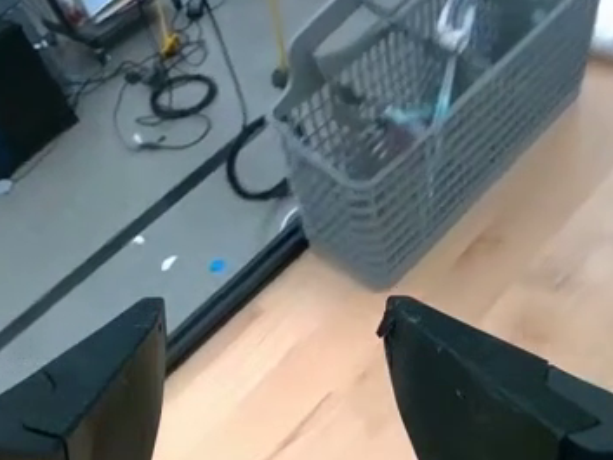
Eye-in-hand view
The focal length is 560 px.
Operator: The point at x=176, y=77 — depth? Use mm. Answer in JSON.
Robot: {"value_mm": 2373}
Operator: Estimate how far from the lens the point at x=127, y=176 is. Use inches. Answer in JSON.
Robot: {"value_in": 79}
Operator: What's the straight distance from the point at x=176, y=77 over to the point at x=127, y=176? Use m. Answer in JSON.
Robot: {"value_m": 0.59}
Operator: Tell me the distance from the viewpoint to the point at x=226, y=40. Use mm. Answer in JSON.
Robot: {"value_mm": 2470}
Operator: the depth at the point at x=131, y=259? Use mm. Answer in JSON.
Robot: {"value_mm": 1738}
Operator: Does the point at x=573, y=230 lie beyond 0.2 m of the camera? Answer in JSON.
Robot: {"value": true}
